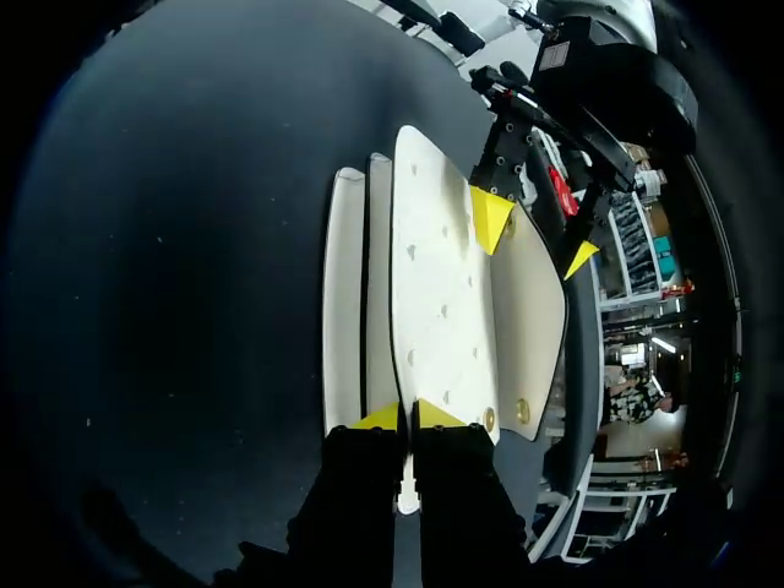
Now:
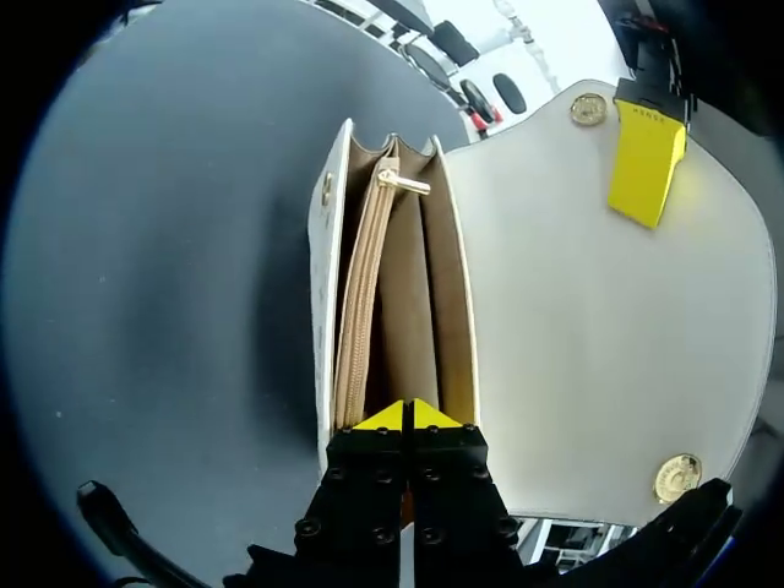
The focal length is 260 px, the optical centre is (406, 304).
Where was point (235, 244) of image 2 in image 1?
[327, 205]
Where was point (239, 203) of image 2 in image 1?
[325, 166]
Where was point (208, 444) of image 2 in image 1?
[305, 432]
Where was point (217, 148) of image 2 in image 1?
[292, 112]
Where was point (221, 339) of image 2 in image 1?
[320, 306]
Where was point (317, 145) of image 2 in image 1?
[385, 120]
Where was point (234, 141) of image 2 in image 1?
[308, 107]
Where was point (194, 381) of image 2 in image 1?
[288, 356]
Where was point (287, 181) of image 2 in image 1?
[366, 150]
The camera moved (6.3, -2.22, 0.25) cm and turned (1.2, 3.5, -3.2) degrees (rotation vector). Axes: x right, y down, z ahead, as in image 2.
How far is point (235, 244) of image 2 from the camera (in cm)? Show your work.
Same point in image 1: (327, 205)
Lens distortion: too large to triangulate
Depth by eye: about 15.1 cm
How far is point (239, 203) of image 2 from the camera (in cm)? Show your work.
Same point in image 1: (325, 166)
Lens distortion: too large to triangulate
Depth by eye: about 15.3 cm
